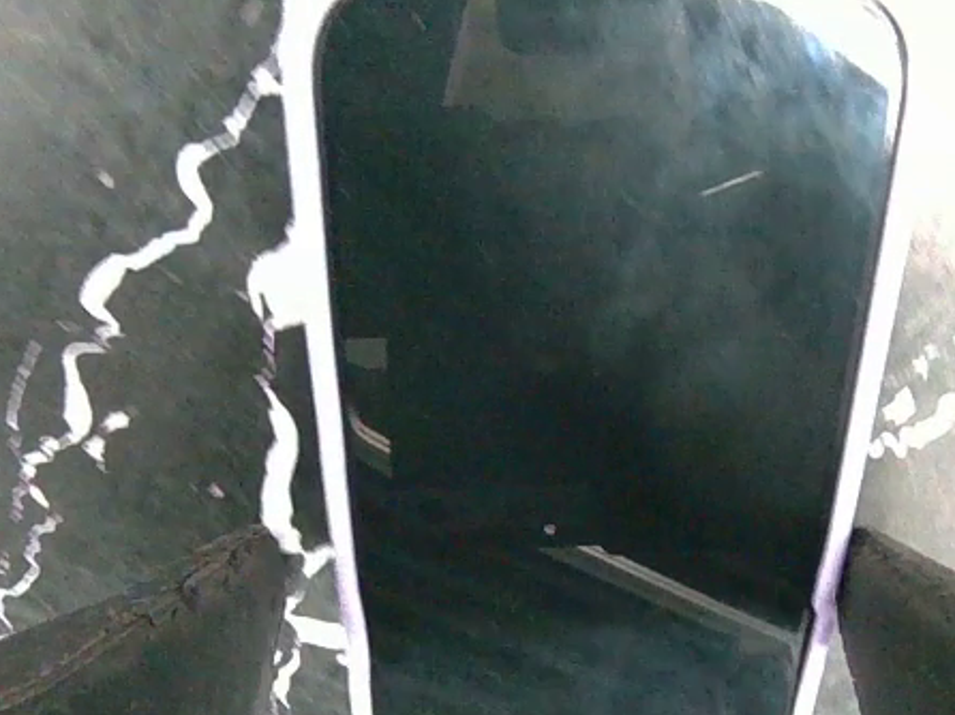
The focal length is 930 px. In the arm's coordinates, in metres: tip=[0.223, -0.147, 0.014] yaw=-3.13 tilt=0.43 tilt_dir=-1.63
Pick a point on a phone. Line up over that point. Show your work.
Phone: pixel (596, 105)
Where the gripper would land: (555, 547)
Gap right in the picture ≈ 0.005 m
Gap up in the picture ≈ 0.068 m
Picture right, in the arm's axes = (cos(yaw), sin(yaw)) = (cos(-3.13), sin(-3.13)) = (-1.000, -0.012)
Picture up, in the arm's axes = (-sin(yaw), cos(yaw)) = (0.012, -1.000)
Move = gap right × picture right + gap up × picture up = 0.005 × (-1.000, -0.012) + 0.068 × (0.012, -1.000) = (-0.004, -0.068) m
New position = tip + move = (0.223, -0.147) + (-0.004, -0.068) = (0.219, -0.215) m
Length of the move = √((-0.004)² + (-0.068)²) = 0.068 m
Lined up already (within 0.02 m)? 0.068 ≥ 0.02, so no
